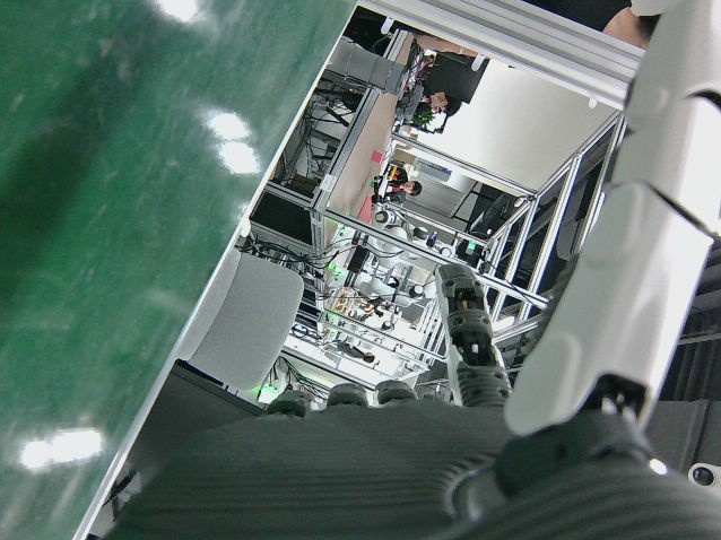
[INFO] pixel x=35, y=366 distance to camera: 14.2cm
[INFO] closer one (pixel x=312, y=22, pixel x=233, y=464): Pixel x=233, y=464
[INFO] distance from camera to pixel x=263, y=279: 180.9cm
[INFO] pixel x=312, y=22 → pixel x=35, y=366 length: 19.0cm
